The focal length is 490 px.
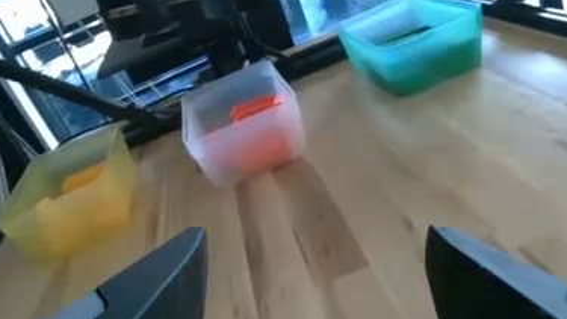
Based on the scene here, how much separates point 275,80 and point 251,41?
13.2 cm

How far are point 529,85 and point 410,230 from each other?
23.3cm

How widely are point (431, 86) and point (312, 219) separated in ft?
0.81

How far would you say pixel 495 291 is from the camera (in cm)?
7.8

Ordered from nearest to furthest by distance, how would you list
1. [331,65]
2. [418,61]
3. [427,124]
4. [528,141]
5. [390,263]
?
[390,263] → [528,141] → [427,124] → [418,61] → [331,65]

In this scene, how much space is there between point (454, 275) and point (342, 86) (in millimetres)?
590

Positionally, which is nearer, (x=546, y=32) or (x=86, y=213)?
(x=86, y=213)

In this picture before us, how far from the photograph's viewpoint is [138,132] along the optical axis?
29.50 inches

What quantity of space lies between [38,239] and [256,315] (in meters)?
0.29

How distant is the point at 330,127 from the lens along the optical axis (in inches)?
22.38

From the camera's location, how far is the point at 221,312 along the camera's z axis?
36.2cm

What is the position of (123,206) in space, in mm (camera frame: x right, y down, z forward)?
(-179, 52, 544)

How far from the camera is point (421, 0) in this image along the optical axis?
2.211 ft

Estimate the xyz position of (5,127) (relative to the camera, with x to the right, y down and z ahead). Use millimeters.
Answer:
(-412, -47, 713)

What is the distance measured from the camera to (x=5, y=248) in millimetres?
595

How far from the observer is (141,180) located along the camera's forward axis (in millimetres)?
630

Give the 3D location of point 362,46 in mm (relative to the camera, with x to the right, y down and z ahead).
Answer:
(95, -137, 594)

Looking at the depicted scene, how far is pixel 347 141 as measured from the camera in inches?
20.78

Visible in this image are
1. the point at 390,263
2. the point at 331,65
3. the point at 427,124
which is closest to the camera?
the point at 390,263

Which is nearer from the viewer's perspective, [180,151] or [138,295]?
[138,295]

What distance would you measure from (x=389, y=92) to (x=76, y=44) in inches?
118.12

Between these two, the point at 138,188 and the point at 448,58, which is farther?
the point at 138,188

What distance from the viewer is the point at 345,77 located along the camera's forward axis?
0.69 m
